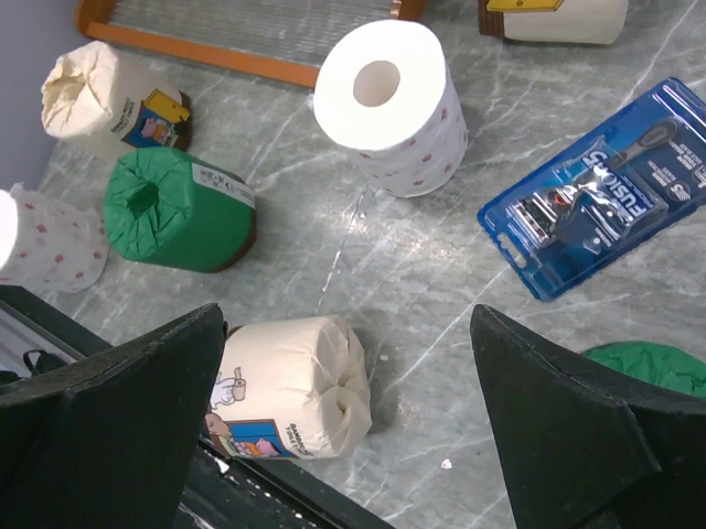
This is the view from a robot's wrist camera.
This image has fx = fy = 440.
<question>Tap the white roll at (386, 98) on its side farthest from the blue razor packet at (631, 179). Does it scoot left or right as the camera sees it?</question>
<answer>Right.</answer>
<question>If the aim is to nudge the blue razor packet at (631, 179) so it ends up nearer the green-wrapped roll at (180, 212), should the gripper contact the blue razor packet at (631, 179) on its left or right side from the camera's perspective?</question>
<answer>Right.</answer>
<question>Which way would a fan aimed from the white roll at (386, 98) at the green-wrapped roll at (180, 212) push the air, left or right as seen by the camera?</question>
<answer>Left.</answer>
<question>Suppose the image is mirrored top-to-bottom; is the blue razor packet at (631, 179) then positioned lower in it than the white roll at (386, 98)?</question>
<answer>No.</answer>
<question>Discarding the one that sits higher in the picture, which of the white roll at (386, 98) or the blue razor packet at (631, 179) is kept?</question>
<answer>The blue razor packet.</answer>
